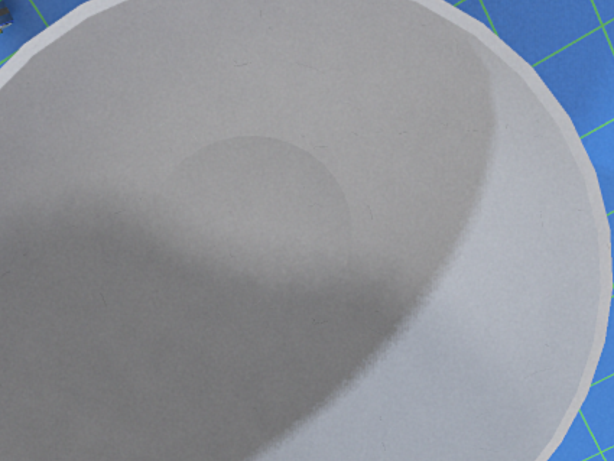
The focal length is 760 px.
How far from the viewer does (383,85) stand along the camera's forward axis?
232 mm

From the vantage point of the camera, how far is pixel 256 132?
0.252 meters

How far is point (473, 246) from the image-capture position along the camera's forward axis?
247 millimetres

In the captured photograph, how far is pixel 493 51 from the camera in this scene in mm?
178

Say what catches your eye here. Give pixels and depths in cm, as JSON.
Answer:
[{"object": "bowl", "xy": [260, 279], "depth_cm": 26.9}]

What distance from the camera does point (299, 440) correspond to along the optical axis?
26.3 cm

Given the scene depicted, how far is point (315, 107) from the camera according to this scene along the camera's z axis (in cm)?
24.8

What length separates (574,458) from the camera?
31.2 cm

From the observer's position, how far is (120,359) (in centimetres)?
25.7
